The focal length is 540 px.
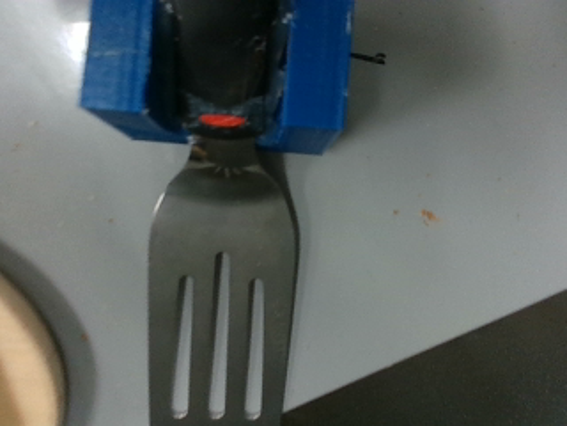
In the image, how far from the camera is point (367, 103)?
0.151 m

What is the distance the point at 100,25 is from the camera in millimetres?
101

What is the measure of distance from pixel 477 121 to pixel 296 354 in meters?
0.088

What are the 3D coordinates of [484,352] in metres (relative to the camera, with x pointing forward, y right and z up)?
(0.175, 0.062, -0.045)

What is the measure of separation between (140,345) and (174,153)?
6.1cm

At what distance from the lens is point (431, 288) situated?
0.167 m

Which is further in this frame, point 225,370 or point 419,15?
point 225,370

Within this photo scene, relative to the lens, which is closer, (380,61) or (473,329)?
(380,61)

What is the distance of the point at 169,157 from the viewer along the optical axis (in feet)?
0.501

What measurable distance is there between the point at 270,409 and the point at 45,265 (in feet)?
0.269

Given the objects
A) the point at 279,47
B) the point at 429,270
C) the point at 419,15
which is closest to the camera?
the point at 279,47

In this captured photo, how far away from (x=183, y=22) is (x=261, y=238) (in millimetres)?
71

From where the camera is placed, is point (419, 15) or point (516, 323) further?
point (516, 323)

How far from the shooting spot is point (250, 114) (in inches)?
4.52

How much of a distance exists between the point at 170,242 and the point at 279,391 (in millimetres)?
60

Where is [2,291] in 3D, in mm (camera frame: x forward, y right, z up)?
(145, -77, -22)

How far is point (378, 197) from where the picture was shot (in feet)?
0.520

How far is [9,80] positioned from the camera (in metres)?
0.146

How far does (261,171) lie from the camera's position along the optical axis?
0.145 m

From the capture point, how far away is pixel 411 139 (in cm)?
15.4

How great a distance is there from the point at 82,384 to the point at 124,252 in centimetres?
4.6

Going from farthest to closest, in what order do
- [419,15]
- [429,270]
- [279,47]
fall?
1. [429,270]
2. [419,15]
3. [279,47]

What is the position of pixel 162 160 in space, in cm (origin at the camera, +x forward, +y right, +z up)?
(15.3, -3.7, 1.4)
